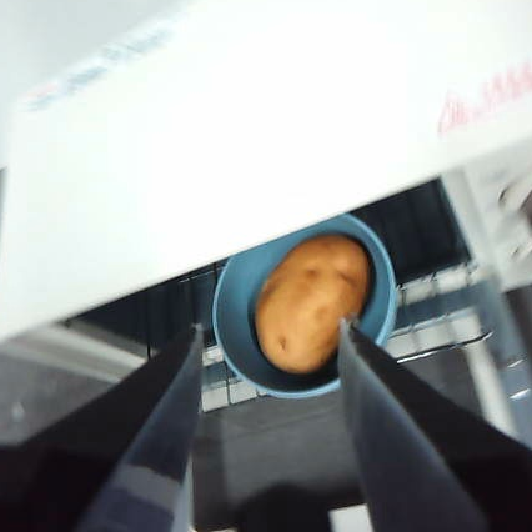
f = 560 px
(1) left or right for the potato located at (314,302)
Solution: right
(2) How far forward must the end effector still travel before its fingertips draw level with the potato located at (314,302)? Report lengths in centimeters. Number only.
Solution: 18.0
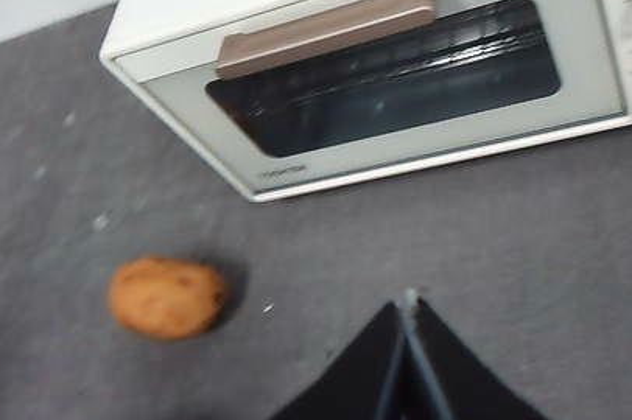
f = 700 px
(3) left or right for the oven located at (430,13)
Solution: right
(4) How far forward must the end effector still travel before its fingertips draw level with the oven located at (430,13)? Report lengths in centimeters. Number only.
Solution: 25.3
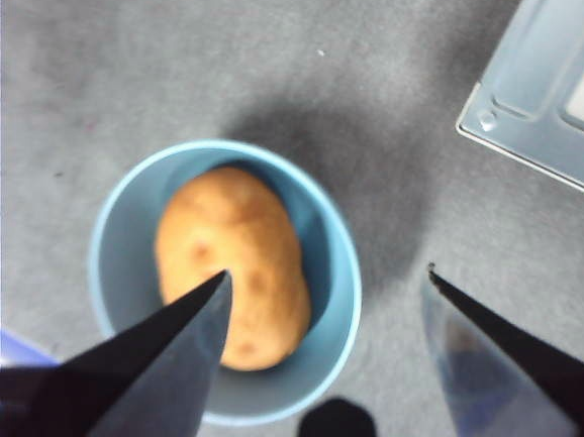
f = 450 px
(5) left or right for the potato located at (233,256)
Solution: left
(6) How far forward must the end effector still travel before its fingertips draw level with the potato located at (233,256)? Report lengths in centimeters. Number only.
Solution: 4.0
